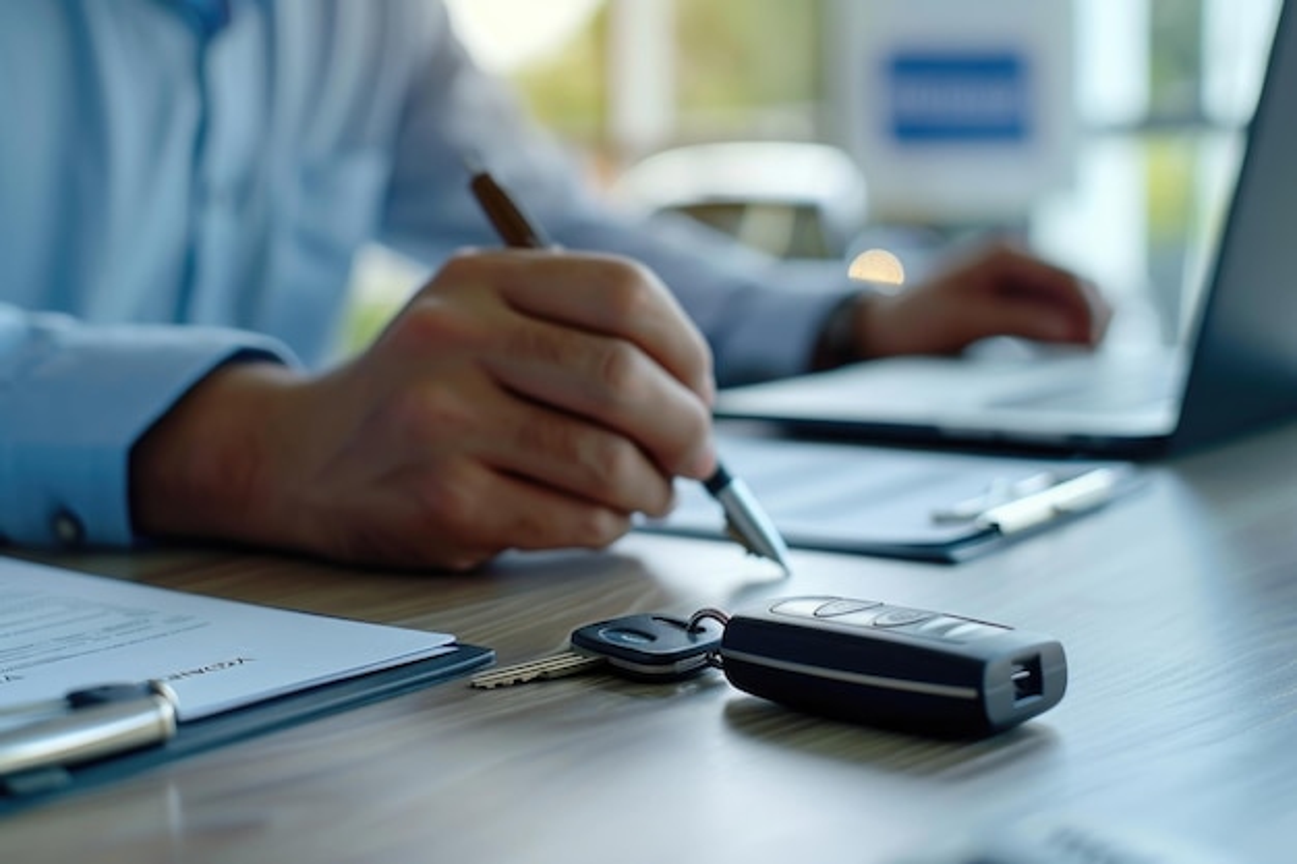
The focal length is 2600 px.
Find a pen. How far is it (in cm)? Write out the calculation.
Location: (722, 481)
Edge pixels: (473, 175), (788, 568)
Size in the image = √((788 - 473)² + (568 - 175)²) = 504 px
True size ≈ 13.2 cm
Distance from the camera = focal length · true size / size in the image = 2600 · 13.2 / 504 = 68.1 cm
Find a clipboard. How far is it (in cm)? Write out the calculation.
Location: (902, 496)
Edge pixels: (641, 521), (1138, 487)
Size in the image = √((1138 - 641)² + (521 - 487)²) = 498 px
True size ≈ 14.4 cm
Distance from the camera = focal length · true size / size in the image = 2600 · 14.4 / 498 = 75.2 cm
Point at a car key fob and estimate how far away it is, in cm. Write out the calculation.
Location: (891, 664)
Edge pixels: (722, 643), (1065, 684)
Size in the image = √((1065 - 722)² + (684 - 643)²) = 345 px
True size ≈ 7.0 cm
Distance from the camera = focal length · true size / size in the image = 2600 · 7.0 / 345 = 52.8 cm
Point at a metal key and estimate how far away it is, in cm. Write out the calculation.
Location: (622, 651)
Edge pixels: (471, 678), (719, 637)
Size in the image = √((719 - 471)² + (678 - 637)²) = 251 px
True size ≈ 5.5 cm
Distance from the camera = focal length · true size / size in the image = 2600 · 5.5 / 251 = 57.0 cm
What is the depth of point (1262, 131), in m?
0.80
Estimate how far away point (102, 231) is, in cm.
101.4
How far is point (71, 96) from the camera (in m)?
1.00
